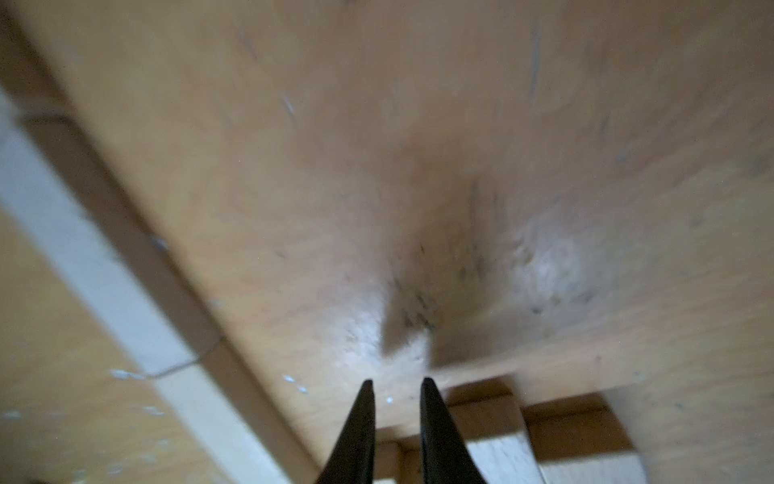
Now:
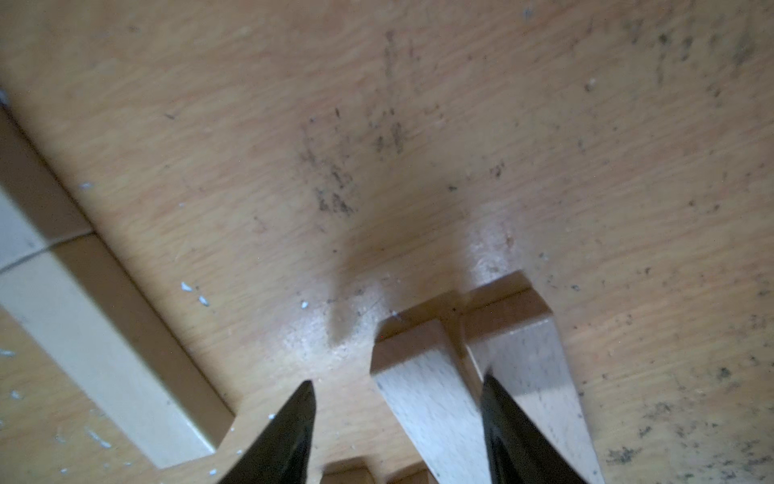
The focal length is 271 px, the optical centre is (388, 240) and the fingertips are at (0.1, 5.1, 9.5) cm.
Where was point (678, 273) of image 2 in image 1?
out of view
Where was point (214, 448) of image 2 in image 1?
out of view
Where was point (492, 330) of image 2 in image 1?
[567, 454]
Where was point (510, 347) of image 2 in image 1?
[590, 474]
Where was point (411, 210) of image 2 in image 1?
[492, 328]
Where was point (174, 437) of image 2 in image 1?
out of view
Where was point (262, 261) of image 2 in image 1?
[353, 363]
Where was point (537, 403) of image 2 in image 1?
out of view
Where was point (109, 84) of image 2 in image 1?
[236, 232]
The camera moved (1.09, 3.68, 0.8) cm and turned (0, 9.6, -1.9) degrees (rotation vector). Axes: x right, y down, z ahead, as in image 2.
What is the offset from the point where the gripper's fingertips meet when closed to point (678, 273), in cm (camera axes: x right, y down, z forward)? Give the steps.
Match in image 1: out of view, so can't triangulate
Depth by eye: about 9.0 cm
Right of the camera = (x - centre x) * depth / focal length = (678 - 388) * 9.0 / 271 = 9.6 cm
Down from the camera = (y - centre y) * depth / focal length = (273 - 240) * 9.0 / 271 = 1.1 cm
From the fingertips = (right, down, depth) - fingertips = (9.6, 1.1, 9.0) - (0.1, 5.1, 9.5) = (9.5, -4.0, -0.5) cm
Between the fingers? no
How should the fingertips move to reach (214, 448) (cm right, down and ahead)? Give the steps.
Match in image 1: out of view, so can't triangulate
Depth by eye: about 10.6 cm
Right of the camera: about -6.8 cm
Down from the camera: about 7.6 cm
From the fingertips = (right, down, depth) - fingertips = (-6.8, 7.6, 10.6) - (0.1, 5.1, 9.5) = (-6.9, 2.5, 1.1) cm
Between the fingers? no
